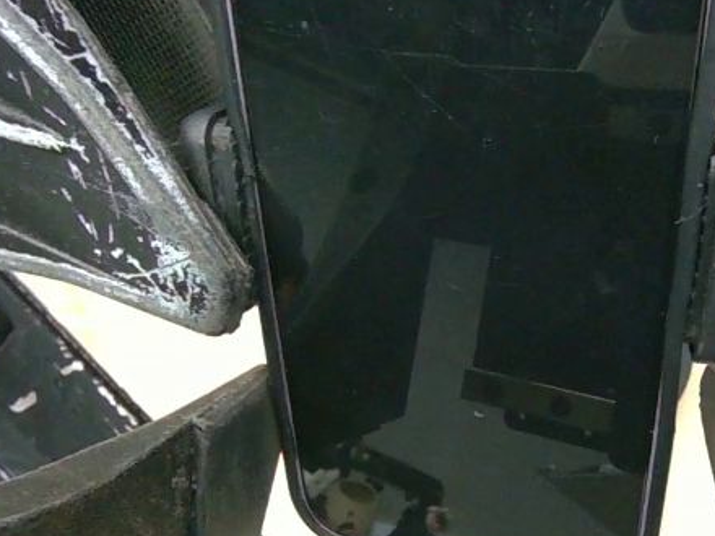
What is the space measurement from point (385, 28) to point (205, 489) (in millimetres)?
73

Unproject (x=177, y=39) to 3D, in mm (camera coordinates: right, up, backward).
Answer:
(-31, 41, -138)

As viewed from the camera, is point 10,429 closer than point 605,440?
No

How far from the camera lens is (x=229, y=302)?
0.120m

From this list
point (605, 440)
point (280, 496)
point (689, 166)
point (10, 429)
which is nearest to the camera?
point (689, 166)

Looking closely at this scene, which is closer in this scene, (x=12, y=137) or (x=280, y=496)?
(x=12, y=137)

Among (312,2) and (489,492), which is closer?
(312,2)

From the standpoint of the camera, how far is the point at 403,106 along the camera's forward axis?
0.103 meters

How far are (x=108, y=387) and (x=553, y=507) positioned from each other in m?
0.303

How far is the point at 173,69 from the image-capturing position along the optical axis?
0.459 ft

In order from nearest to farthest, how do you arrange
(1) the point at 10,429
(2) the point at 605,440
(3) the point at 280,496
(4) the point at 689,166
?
(4) the point at 689,166 < (2) the point at 605,440 < (3) the point at 280,496 < (1) the point at 10,429

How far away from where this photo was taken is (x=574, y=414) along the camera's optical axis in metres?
0.112

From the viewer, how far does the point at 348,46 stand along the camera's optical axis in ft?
0.336

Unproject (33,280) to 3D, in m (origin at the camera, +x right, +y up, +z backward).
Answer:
(-0.165, -0.007, -0.408)

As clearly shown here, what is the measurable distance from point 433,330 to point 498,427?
0.069 feet

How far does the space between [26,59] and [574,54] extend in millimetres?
78

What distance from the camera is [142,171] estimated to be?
0.115 metres

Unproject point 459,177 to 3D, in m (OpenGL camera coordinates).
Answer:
(0.015, 0.013, -0.104)

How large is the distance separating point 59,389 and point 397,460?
0.983 feet

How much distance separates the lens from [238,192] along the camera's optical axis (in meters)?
0.121

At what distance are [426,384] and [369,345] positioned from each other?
0.038ft

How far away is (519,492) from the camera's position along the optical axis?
4.80 inches

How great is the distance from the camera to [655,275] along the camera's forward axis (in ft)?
0.322
